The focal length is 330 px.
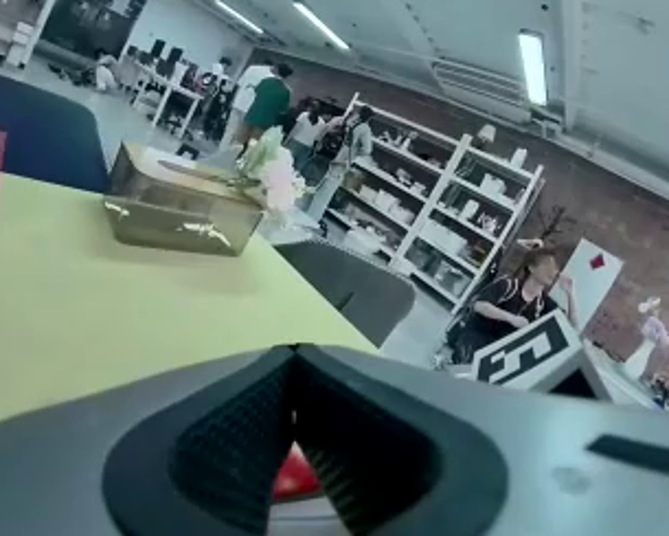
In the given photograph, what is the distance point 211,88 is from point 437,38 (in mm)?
3215

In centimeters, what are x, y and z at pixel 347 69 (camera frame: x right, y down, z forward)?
(29.6, -318.0, 475.1)

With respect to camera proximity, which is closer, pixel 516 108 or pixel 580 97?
pixel 580 97

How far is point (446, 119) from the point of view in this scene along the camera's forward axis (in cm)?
433.5

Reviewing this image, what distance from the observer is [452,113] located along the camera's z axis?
4297 mm

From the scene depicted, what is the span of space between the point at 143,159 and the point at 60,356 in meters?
0.259

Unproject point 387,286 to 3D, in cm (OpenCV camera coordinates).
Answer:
(11.9, 4.3, 76.7)

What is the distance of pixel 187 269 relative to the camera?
1.338 ft

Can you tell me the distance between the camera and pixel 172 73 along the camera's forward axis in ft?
12.767

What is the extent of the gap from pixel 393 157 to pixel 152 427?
5034 millimetres

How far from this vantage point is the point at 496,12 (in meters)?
2.441

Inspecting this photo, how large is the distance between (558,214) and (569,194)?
327mm

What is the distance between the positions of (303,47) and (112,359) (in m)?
5.783

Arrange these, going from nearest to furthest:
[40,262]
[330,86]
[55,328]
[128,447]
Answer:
1. [128,447]
2. [55,328]
3. [40,262]
4. [330,86]

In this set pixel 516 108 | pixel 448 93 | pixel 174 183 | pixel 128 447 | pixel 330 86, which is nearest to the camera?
pixel 128 447

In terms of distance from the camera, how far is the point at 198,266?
1.404ft

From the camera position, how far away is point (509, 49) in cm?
297.4

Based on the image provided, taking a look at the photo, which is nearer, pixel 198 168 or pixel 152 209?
pixel 152 209

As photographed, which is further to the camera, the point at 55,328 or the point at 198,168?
the point at 198,168

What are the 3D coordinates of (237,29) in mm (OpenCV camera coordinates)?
(-1473, -3753, 4212)

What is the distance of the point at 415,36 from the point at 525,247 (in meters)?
2.934

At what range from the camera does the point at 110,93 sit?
13.495ft

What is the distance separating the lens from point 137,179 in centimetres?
32.4
